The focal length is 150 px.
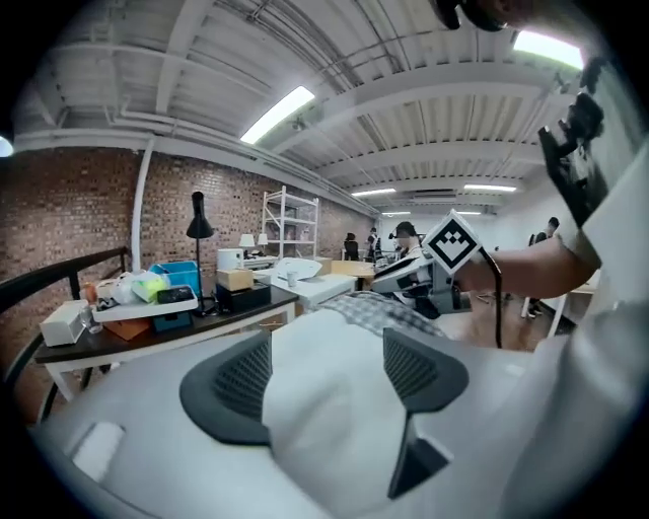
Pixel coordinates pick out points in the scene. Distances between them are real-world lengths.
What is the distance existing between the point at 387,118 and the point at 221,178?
2.906m

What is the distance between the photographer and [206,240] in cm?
212.3

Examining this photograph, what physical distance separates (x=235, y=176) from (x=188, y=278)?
2561mm

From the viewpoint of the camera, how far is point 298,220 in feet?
9.578

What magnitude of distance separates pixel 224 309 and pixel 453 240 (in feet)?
2.507

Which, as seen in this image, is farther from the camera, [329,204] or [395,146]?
[329,204]

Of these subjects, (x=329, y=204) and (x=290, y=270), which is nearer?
(x=290, y=270)

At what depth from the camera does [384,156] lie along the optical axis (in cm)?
278.3

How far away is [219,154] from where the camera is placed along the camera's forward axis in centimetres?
202.7

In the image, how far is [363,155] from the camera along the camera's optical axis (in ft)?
9.836

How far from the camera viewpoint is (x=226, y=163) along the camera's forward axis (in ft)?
7.125

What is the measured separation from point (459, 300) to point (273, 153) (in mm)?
3116

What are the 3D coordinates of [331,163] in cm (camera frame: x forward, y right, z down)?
(345.5, 4.7, -229.5)

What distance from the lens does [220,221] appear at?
228.6 centimetres

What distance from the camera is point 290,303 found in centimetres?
80.8

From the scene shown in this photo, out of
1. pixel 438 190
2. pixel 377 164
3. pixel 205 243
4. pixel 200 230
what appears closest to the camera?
pixel 200 230

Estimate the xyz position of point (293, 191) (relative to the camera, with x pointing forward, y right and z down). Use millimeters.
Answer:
(3516, -864, -1594)

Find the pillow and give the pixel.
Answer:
(326, 405)
